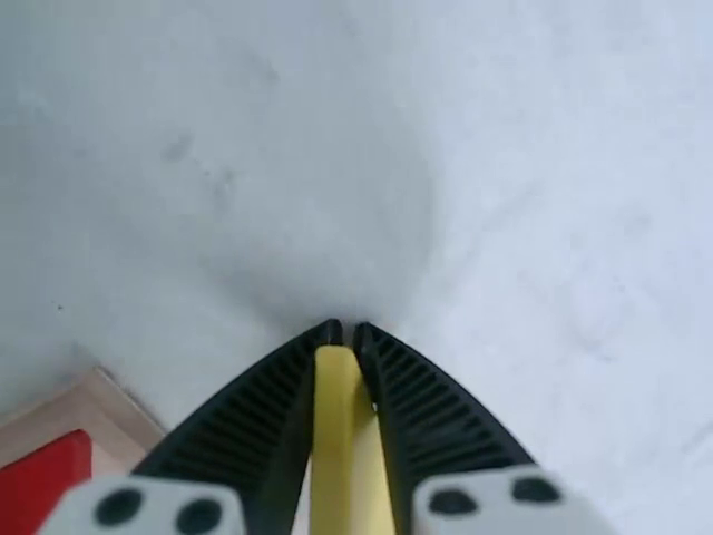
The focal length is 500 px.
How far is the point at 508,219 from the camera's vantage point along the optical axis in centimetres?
11.9

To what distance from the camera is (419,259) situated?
12.4 centimetres

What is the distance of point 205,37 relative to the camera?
0.102 m

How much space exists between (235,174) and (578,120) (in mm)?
77

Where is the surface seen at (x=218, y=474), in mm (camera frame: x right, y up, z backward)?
(-25, -34, -83)

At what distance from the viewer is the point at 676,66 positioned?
0.343 feet

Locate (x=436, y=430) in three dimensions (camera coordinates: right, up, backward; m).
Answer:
(0.012, -0.030, -0.092)

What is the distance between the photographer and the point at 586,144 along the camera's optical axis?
4.39 inches

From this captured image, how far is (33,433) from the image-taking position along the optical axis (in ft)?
0.479

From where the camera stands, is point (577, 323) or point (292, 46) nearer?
point (292, 46)

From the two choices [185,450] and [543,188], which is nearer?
[185,450]

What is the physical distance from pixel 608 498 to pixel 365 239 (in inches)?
4.69

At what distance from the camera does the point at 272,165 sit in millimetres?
114

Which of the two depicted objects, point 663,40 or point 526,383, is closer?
point 663,40

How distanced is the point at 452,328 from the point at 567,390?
0.130 ft

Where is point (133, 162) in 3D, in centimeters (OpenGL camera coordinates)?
(-5.4, 2.4, -11.5)

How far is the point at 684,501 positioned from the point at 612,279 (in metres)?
0.091

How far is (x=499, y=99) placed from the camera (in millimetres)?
107

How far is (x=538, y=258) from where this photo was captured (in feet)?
0.406

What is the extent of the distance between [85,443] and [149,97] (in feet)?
0.328
